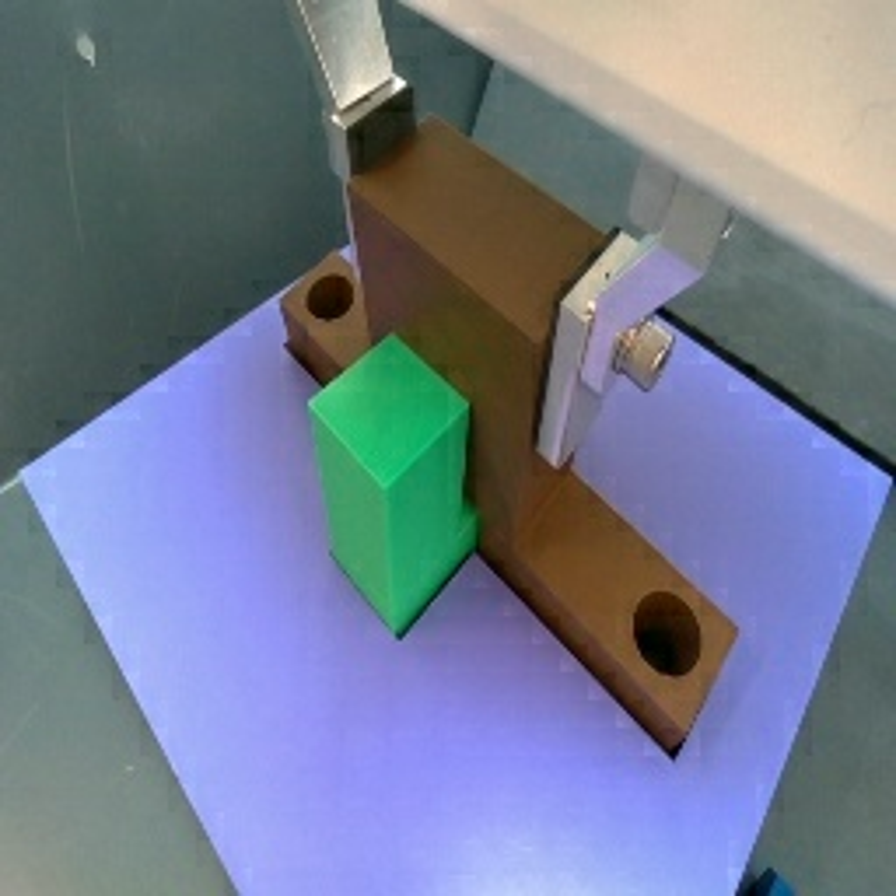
### Would you mind estimating how wide the block near (390, 435) is?
Close to 3.9 cm.

### Depth of the block near (390, 435) from the viewer?
The camera is 13.5 cm from the block near (390, 435).

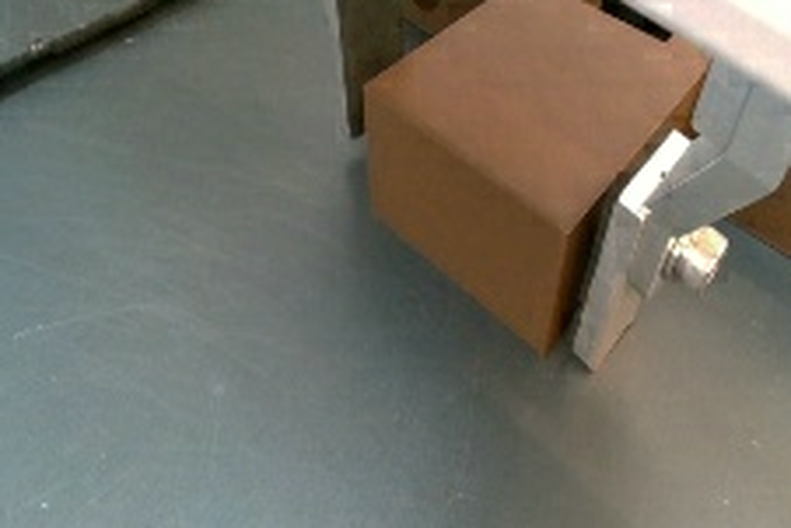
### Depth of the block near (495, 145) from the viewer?
The camera is 12.3 cm from the block near (495, 145).

